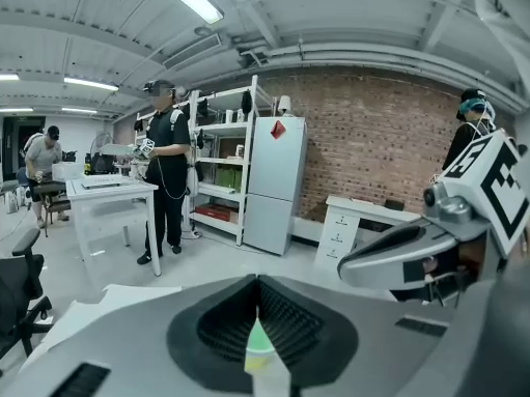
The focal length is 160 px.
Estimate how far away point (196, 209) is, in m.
2.325
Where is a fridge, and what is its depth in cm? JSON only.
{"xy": [279, 140], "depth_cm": 149.4}
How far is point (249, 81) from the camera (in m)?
2.150
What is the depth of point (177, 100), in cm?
222.7
